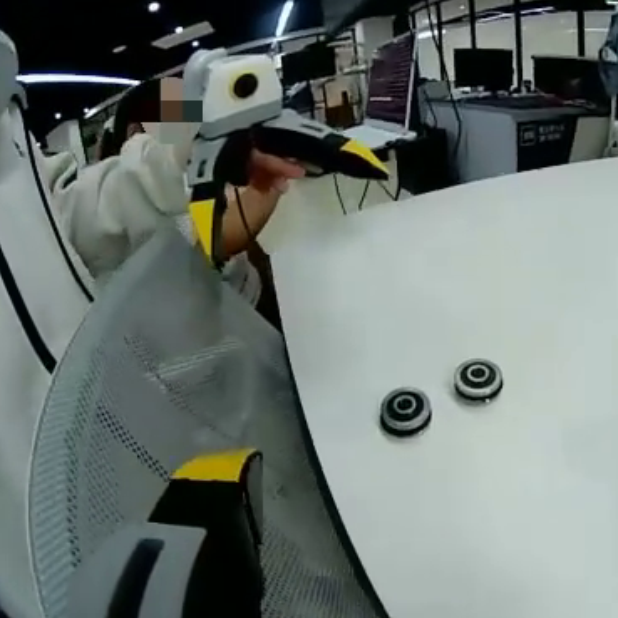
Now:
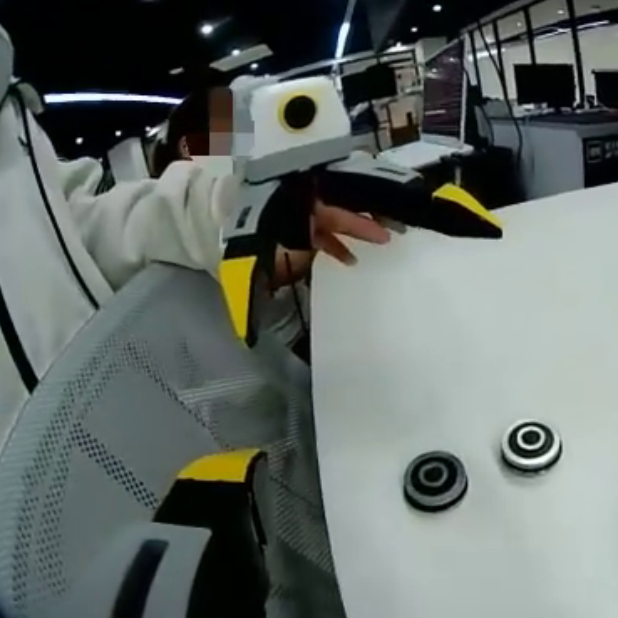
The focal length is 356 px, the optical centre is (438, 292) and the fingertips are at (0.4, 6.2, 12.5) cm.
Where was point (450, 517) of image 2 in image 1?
[420, 440]
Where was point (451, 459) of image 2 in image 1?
[417, 393]
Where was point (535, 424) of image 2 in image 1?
[481, 363]
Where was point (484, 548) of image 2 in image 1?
[450, 460]
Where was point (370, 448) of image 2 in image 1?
[347, 385]
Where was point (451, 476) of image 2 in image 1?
[418, 406]
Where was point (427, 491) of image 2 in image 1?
[400, 418]
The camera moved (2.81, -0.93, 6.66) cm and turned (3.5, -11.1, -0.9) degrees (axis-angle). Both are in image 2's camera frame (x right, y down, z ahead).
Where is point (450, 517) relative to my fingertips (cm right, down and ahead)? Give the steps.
Same point in image 1: (420, 440)
Lens distortion: too large to triangulate
Depth ≈ 20.0 cm
Right of the camera ≈ 0.8 cm
Down from the camera ≈ 14.8 cm
From the fingertips = (right, down, depth) - fingertips = (0.8, 14.8, 20.0) - (0.4, 6.2, 12.5) = (0.4, 8.6, 7.5) cm
Between the fingers? no
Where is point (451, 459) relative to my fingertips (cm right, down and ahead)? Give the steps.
Same point in image 1: (417, 393)
Lens distortion: too large to triangulate
Depth ≈ 22.0 cm
Right of the camera ≈ 0.8 cm
Down from the camera ≈ 11.2 cm
From the fingertips = (right, down, depth) - fingertips = (0.8, 11.2, 22.0) - (0.4, 6.2, 12.5) = (0.4, 5.0, 9.5) cm
Between the fingers? no
